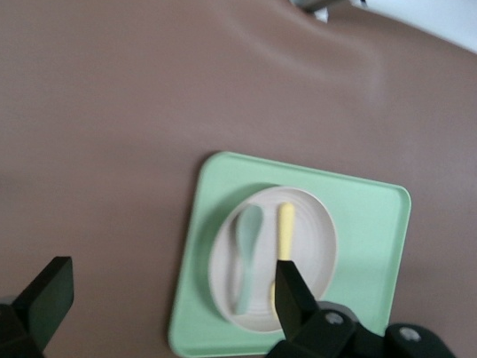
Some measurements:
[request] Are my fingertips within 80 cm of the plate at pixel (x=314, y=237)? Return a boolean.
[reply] True
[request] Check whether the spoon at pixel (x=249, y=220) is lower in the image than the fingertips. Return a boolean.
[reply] False.
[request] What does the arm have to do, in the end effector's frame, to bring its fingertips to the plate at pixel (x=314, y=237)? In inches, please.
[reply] Shift 6.8 in right, 3.5 in down and 12.0 in forward.
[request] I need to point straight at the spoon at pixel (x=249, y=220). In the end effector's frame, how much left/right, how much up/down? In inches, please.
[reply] Go 3.1 in right and 2.1 in down.
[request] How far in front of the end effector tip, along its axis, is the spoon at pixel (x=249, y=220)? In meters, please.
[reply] Approximately 0.268 m.
